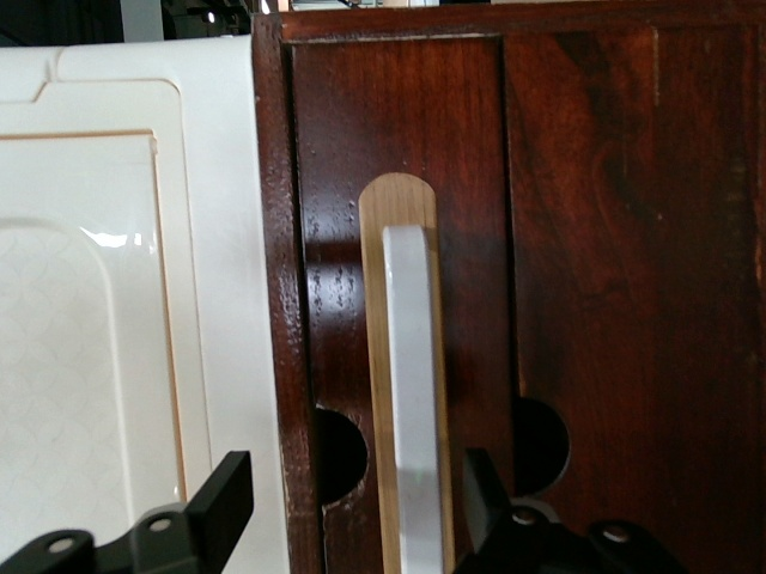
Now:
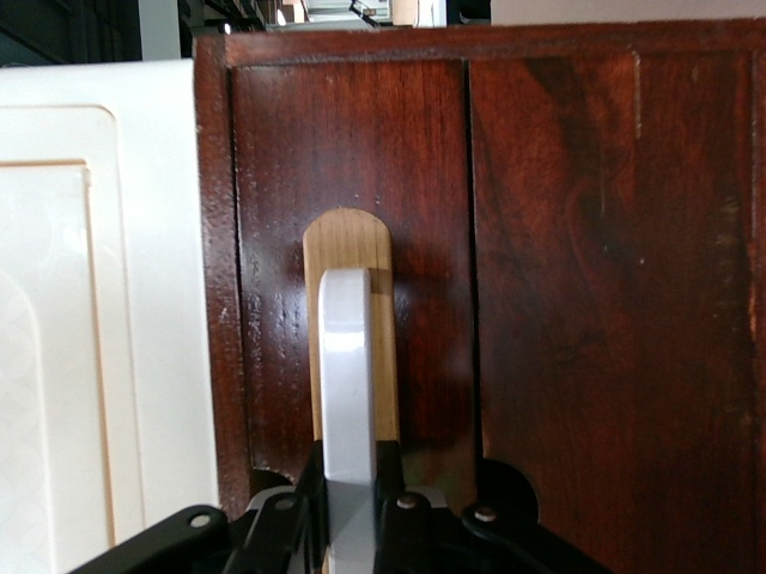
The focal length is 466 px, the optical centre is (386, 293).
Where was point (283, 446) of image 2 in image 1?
[338, 391]
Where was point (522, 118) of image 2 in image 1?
[553, 89]
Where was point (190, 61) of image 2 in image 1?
[248, 37]
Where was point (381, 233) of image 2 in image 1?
[428, 195]
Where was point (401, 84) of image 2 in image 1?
[443, 61]
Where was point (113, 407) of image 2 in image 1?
[180, 359]
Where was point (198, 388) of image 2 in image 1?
[258, 339]
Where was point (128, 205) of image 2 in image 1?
[193, 171]
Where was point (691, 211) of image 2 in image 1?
[703, 171]
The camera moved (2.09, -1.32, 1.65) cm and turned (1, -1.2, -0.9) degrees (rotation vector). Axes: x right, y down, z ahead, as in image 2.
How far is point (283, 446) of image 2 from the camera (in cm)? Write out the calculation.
Match in image 1: (338, 391)
Lens distortion: small
With the camera's turn undone = (338, 391) rotated by (-1, 1.2, 0.9) degrees = (346, 399)
Shift in x = 346 − 283 = 63 px
Pixels from centre = 346 − 386 = -40 px
Depth = (focal length × move right − pixels from centre × move ahead) / shift = (466 × 2.09 − (-40) × 1.65) / 63 = (973.94 − (-66)) / 63 = 1039.94 / 63 = 16.5 cm
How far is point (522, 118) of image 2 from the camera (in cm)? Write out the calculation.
Match in image 1: (553, 89)
Lens distortion: small
With the camera's turn undone = (553, 89) rotated by (-1, 1.2, 0.9) degrees = (566, 100)
Shift in x = 566 − 522 = 44 px
Pixels from centre = 566 − 386 = 180 px
Depth = (focal length × move right − pixels from centre × move ahead) / shift = (466 × 2.09 − 180 × 1.65) / 44 = (973.94 − 297) / 44 = 676.94 / 44 = 15.4 cm
